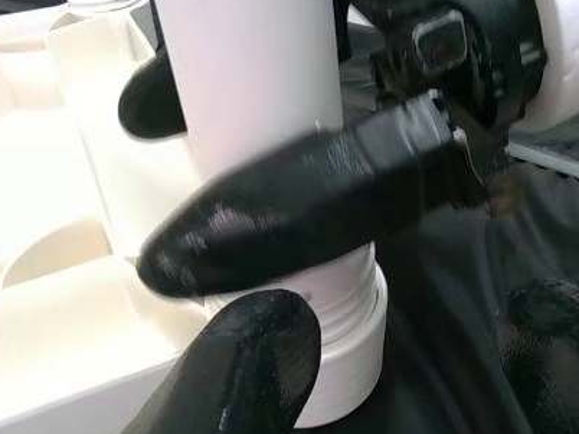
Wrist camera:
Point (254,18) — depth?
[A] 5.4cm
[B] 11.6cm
B
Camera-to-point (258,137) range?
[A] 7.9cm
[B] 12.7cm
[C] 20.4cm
B
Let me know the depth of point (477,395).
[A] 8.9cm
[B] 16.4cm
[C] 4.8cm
B
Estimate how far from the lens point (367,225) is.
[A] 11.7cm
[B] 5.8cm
A
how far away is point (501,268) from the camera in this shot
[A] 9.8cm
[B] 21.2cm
B
